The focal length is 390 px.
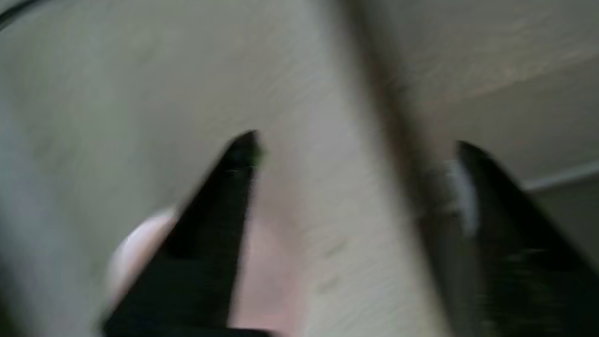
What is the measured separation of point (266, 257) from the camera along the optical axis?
275 millimetres

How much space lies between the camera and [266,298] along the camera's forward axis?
0.934 ft

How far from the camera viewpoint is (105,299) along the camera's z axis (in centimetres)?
32.5

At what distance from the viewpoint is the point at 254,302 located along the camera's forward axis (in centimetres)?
28.9

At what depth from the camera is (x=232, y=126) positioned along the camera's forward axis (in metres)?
0.257
